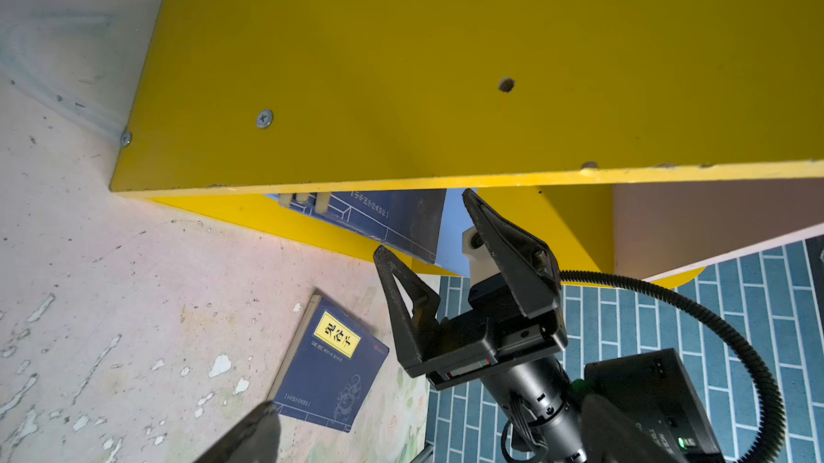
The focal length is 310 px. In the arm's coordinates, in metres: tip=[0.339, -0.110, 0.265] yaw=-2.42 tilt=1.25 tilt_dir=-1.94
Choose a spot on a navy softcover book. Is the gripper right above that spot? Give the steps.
Navy softcover book: at (335, 358)
Spot straight below the gripper: (18, 328)
Offset right in the picture ≈ 0.274 m
Offset up in the picture ≈ -0.114 m
Picture right, in the arm's axes = (cos(yaw), sin(yaw)) = (cos(-2.42), sin(-2.42)) = (-0.751, -0.661)
Picture up, in the arm's axes = (-sin(yaw), cos(yaw)) = (0.661, -0.751)
Move = offset right * picture right + offset up * picture up = 0.274 * (-0.751, -0.661) + (-0.114) * (0.661, -0.751) = (-0.281, -0.096) m
Goal = tip + move = (0.339, -0.110) + (-0.281, -0.096) = (0.058, -0.206) m
Distance to move = sqrt((-0.281)^2 + (-0.096)^2) = 0.297 m
Lined up (within 0.02 m)? 0.297 >= 0.02, so no
